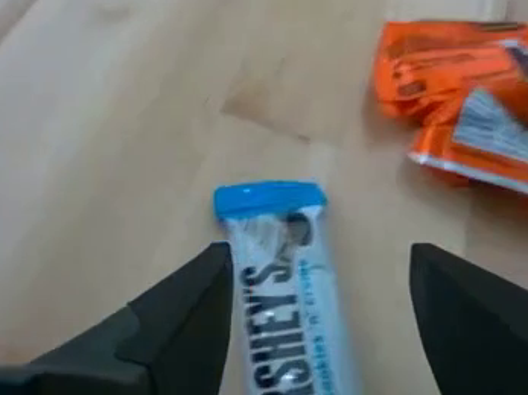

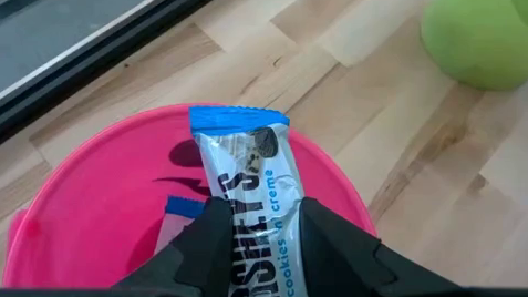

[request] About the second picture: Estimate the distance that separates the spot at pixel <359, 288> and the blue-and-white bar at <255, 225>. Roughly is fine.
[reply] 4 cm
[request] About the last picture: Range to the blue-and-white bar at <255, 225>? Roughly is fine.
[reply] 10 cm
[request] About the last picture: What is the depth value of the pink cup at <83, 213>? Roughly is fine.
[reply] 16 cm
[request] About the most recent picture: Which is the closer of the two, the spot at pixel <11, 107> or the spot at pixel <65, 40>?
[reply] The spot at pixel <11, 107>
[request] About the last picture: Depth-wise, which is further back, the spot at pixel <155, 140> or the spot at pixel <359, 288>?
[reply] The spot at pixel <155, 140>
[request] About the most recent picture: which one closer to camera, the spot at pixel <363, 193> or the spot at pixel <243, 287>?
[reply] The spot at pixel <243, 287>
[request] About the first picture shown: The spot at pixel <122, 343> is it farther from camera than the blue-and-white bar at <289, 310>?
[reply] No
